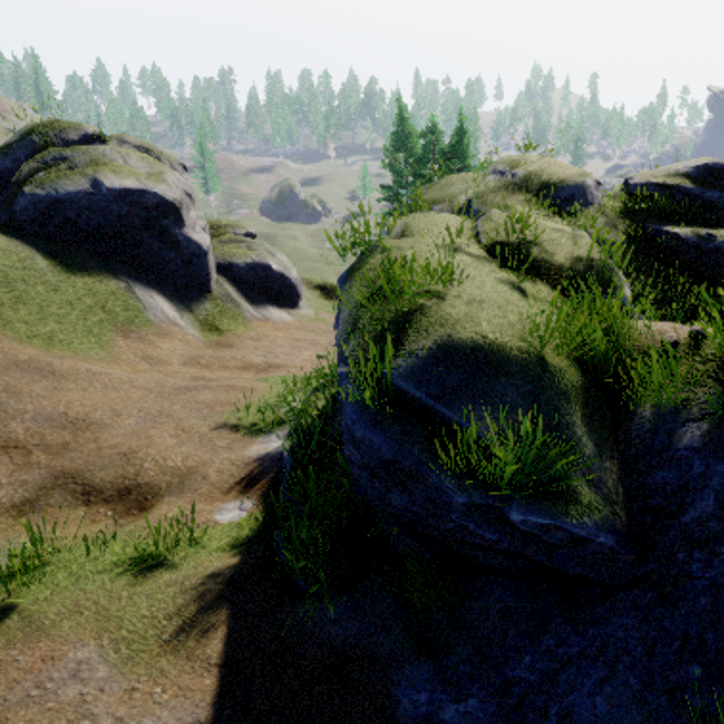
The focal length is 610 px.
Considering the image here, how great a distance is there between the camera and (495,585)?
21.1 feet

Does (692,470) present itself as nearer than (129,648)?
Yes

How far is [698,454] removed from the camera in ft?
17.3

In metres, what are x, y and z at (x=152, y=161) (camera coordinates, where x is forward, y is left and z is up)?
(21.47, 6.73, 6.69)

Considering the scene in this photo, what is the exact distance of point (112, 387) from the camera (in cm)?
1488

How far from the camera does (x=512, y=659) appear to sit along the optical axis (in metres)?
5.86

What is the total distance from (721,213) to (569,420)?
1045cm

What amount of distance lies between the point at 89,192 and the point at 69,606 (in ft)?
48.9

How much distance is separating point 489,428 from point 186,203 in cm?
1898

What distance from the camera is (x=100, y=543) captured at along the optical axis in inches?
347

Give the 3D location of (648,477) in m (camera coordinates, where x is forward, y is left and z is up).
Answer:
(5.58, -2.78, -1.11)

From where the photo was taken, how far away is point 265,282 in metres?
26.0

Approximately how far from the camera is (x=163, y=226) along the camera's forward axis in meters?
21.4

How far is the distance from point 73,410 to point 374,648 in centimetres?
934

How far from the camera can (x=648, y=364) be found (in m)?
6.06

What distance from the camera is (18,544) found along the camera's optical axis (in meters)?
9.49

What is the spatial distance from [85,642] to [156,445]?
5.30m

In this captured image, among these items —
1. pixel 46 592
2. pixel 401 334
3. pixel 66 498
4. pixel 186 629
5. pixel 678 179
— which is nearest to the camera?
pixel 401 334

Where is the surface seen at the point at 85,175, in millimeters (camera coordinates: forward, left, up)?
(19366, 7919, 5540)

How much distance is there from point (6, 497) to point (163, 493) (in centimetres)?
237

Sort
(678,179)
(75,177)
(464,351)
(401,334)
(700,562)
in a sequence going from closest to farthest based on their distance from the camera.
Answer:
1. (700,562)
2. (464,351)
3. (401,334)
4. (678,179)
5. (75,177)

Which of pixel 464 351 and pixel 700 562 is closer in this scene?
pixel 700 562

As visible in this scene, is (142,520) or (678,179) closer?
(142,520)
